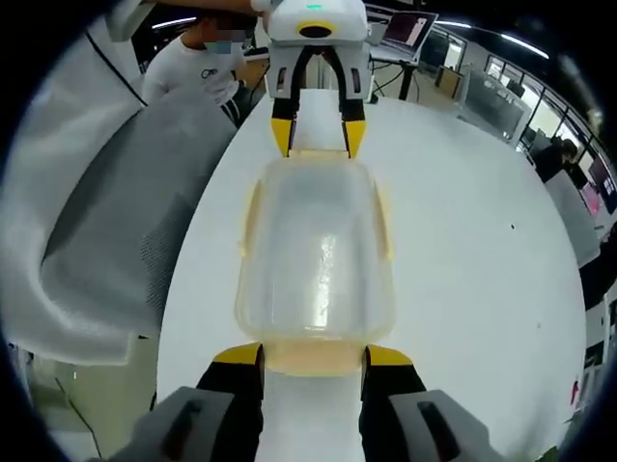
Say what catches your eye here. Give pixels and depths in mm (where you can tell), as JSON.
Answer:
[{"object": "desk", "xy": [473, 251], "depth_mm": 234}, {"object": "person", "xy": [198, 63]}, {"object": "grey chair", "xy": [106, 231]}, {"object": "container", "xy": [314, 253]}]

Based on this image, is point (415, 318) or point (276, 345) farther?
point (415, 318)

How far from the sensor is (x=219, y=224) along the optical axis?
10.21 inches

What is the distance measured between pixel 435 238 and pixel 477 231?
0.339ft

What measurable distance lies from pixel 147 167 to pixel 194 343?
258 mm

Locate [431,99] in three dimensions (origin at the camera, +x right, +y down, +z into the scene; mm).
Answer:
(2039, -2271, 2434)

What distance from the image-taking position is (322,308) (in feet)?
0.57

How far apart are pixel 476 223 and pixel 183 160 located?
51.6 cm

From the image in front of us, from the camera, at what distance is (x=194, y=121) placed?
0.30m

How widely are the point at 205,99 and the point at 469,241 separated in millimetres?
555

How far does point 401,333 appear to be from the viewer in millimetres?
183

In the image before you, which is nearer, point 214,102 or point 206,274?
point 206,274

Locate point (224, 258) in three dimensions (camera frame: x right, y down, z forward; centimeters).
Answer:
(-10.3, 3.2, 23.3)

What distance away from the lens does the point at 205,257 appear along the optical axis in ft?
0.77

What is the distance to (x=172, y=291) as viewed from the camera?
8.14 inches

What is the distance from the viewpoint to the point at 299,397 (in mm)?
151

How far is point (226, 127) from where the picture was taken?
38.0cm

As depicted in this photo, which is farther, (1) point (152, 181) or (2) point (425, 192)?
(2) point (425, 192)
